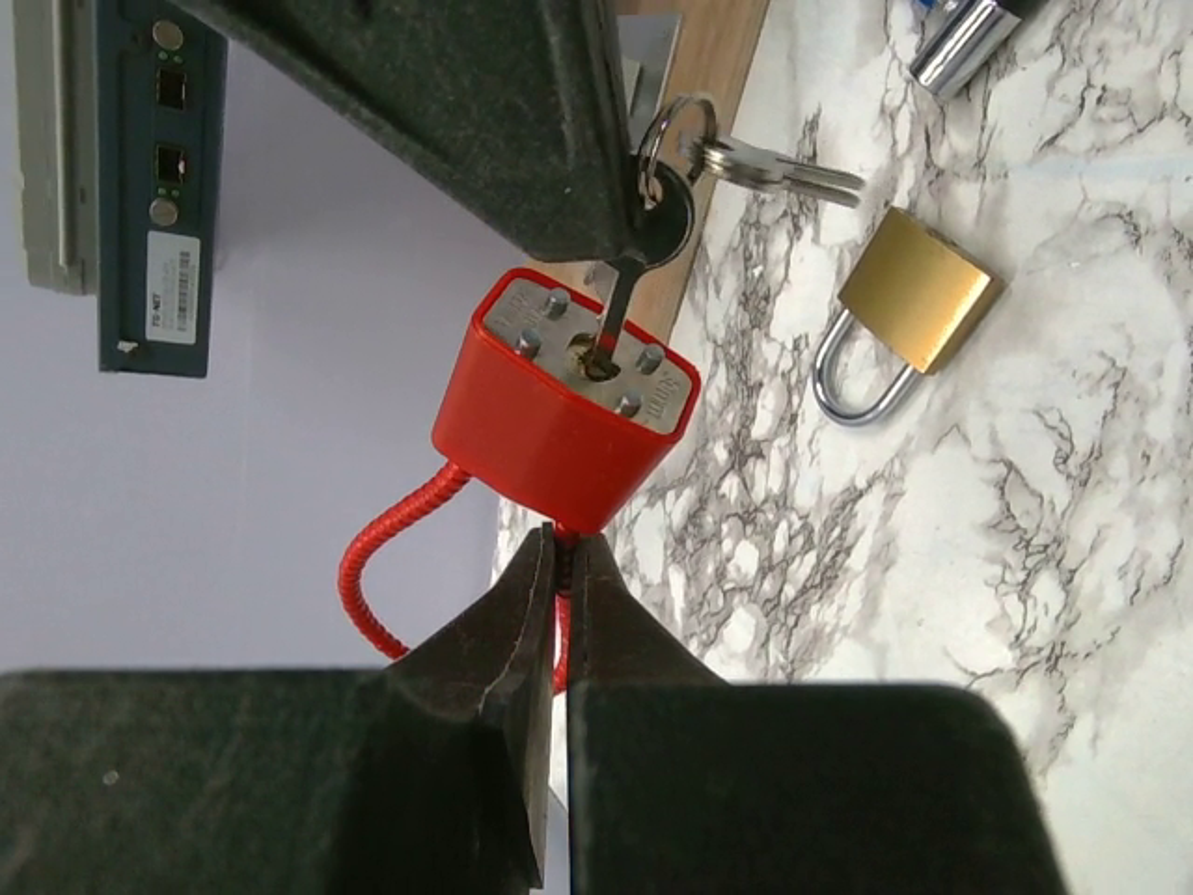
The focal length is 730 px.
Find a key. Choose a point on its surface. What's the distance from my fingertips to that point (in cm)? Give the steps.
Where the fingertips would meet: pixel (570, 548), depth ≈ 14.9 cm
Key: pixel (668, 222), depth ≈ 9.1 cm
Forward = object depth - fingertip depth = 9.1 - 14.9 = -5.8 cm
Right of the fingertips ≈ 1.5 cm
Down from the fingertips ≈ -4.8 cm
Distance = sqrt(forward^2 + right^2 + down^2) = sqrt((-5.8)^2 + 1.5^2 + (-4.8)^2) = 7.7 cm
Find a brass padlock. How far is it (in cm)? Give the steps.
Pixel: (914, 289)
Edges: (834, 418), (950, 243)
Size in the image = sqrt((950 - 834)^2 + (418 - 243)^2) = 210 px
True size ≈ 10.1 cm
Depth = focal length * true size / size in the image = 730 * 10.1 / 210 = 35.1 cm
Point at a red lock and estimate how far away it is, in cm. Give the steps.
Pixel: (565, 442)
Edges: (463, 345), (655, 463)
Size in the image = sqrt((655 - 463)^2 + (463 - 345)^2) = 225 px
True size ≈ 3.3 cm
Depth = focal length * true size / size in the image = 730 * 3.3 / 225 = 10.7 cm
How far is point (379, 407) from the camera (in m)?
0.67
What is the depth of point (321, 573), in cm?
68.5
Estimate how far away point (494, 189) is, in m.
0.08
